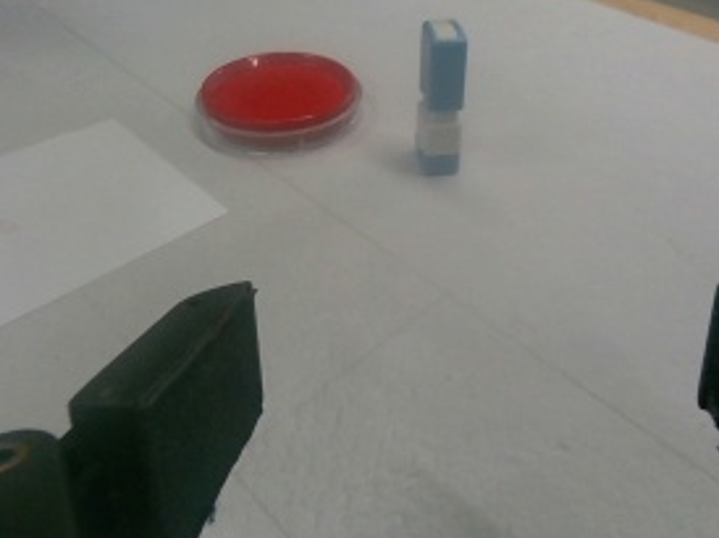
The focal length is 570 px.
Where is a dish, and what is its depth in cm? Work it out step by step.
Pixel: (279, 95)
Edges: (198, 98), (358, 98)
Size in pixels = 358 − 198 = 160 px
True size ≈ 7.7 cm
Depth = focal length × true size / size in pixels = 570 × 7.7 / 160 = 27.4 cm
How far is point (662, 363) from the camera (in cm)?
18.9
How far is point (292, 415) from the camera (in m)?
0.170
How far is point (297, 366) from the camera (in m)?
0.183
